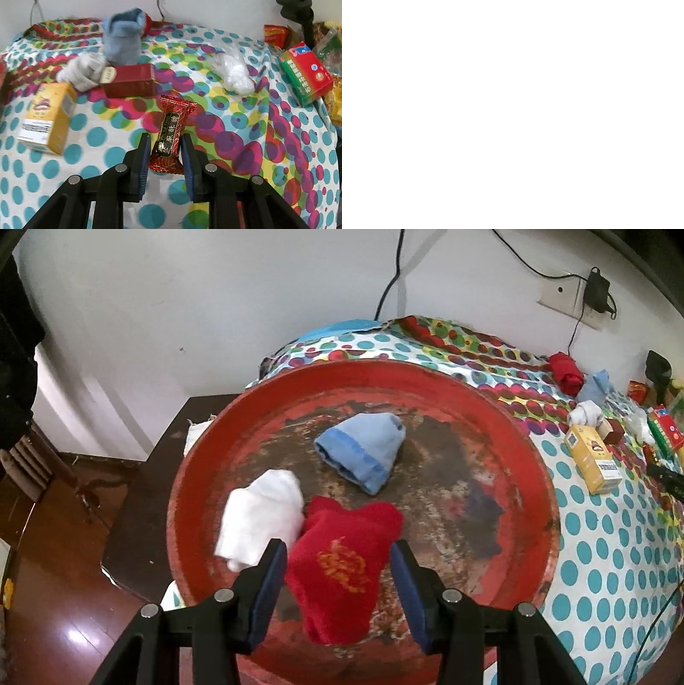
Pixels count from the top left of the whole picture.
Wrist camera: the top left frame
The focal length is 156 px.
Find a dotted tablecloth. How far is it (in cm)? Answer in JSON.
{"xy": [105, 134], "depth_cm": 15.6}
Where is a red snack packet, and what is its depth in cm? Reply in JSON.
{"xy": [170, 137], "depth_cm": 11.2}
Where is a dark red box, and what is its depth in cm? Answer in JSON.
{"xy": [129, 81], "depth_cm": 17.0}
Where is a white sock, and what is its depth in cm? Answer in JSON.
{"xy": [84, 70], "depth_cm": 17.2}
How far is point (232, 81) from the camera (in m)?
0.180
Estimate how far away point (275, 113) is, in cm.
17.9
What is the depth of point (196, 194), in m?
0.063
